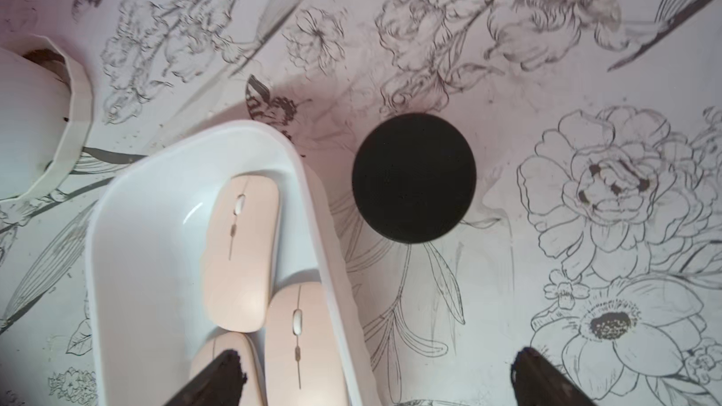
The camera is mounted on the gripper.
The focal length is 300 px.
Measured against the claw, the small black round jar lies right.
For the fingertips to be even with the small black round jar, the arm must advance 8.9 cm.
